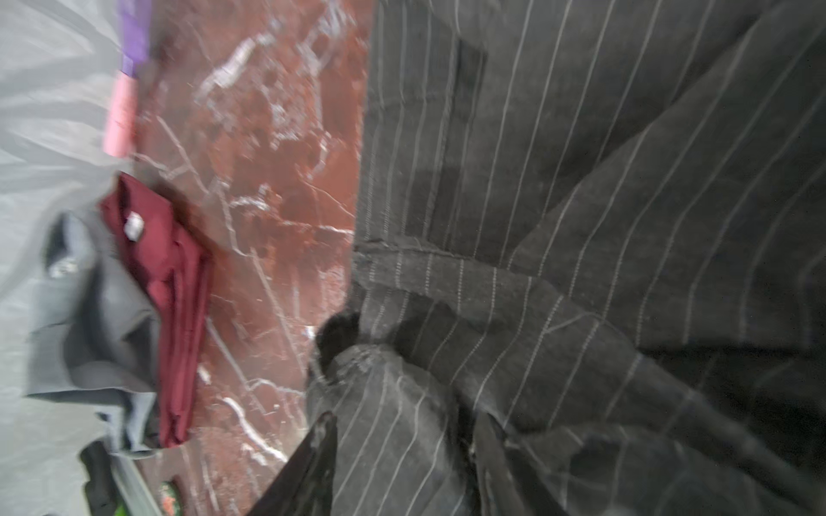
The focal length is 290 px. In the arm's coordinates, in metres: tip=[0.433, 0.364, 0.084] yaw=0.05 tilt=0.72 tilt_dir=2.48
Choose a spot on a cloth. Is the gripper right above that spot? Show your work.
Cloth: pixel (167, 260)
Spot straight below the gripper: (423, 404)
Error right in the image ≈ -0.292 m
Error up in the image ≈ 0.046 m
Image right, in the arm's axes = (cos(yaw), sin(yaw)) = (cos(0.05), sin(0.05)) = (0.999, 0.050)
Image up, in the arm's axes = (-sin(yaw), cos(yaw)) = (-0.050, 0.999)
Move = error right × image right + error up × image up = -0.292 × (0.999, 0.050) + 0.046 × (-0.050, 0.999) = (-0.294, 0.031) m
New position = tip + move = (0.433, 0.364) + (-0.294, 0.031) = (0.139, 0.395) m
Distance to move = √((-0.294)² + 0.031²) = 0.296 m
Lined up (within 0.02 m)? 0.296 ≥ 0.02, so no
